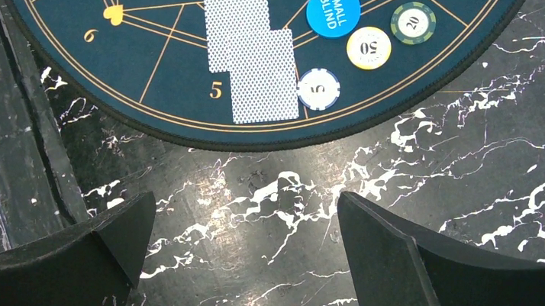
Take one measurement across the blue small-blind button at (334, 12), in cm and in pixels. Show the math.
Real size ≈ 5.1 cm
Edges: (305, 12), (360, 12)
Apparent size = 360 - 305 = 55 px
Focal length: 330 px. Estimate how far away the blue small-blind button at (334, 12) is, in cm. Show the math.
Depth = focal length × real size / apparent size = 330 × 5.1 / 55 = 30.6 cm
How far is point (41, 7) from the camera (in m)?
0.351
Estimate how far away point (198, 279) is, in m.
0.325
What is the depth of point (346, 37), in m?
0.311
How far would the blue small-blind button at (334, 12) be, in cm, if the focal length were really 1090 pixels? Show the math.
Depth = focal length × real size / apparent size = 1090 × 5.1 / 55 = 101.1 cm
